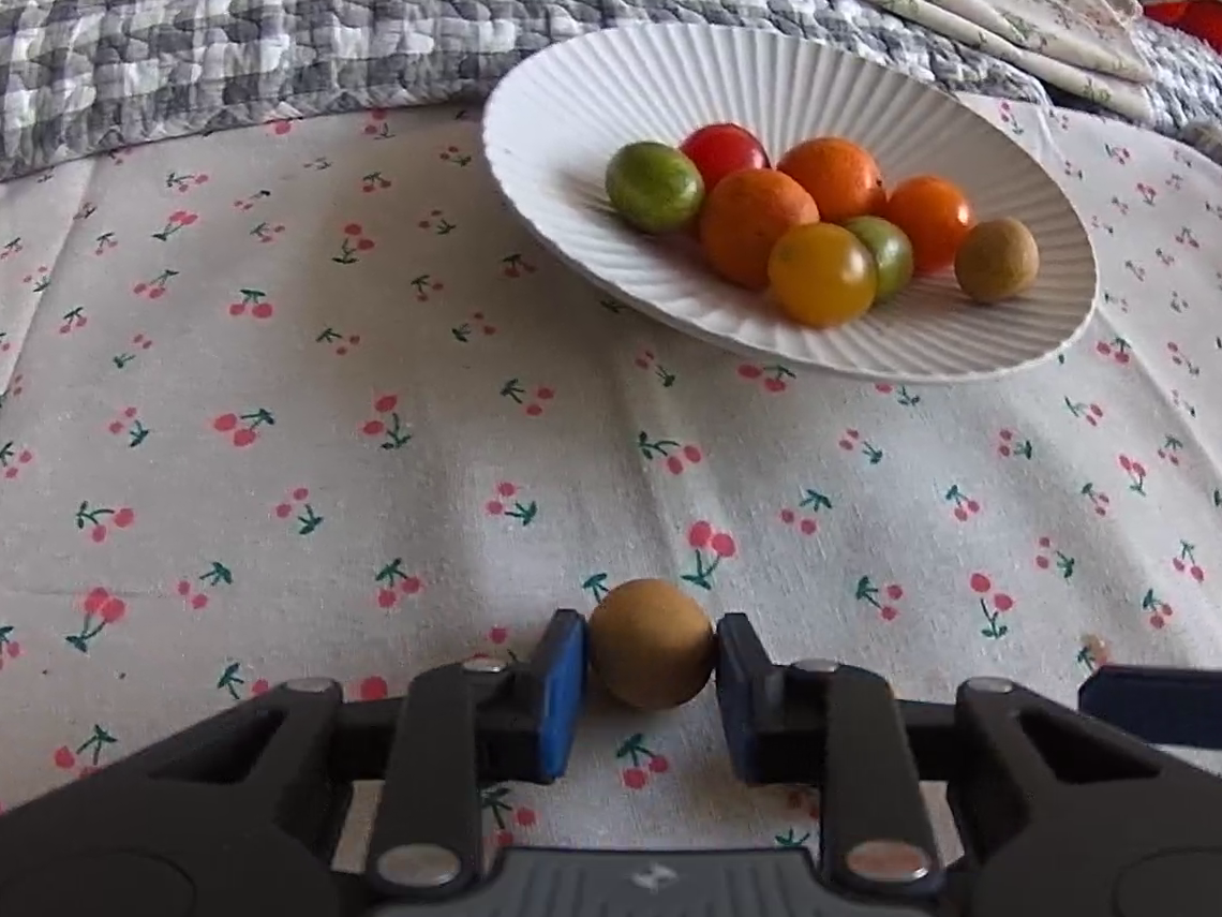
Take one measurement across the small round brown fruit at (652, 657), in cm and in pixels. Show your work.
Real size: about 2.6 cm
Opposite edges: (647, 578), (657, 712)
Size in the image = sqrt((657 - 647)^2 + (712 - 578)^2) = 134 px
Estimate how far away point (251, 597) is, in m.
0.168
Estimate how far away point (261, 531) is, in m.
0.179
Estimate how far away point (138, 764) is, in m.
0.069
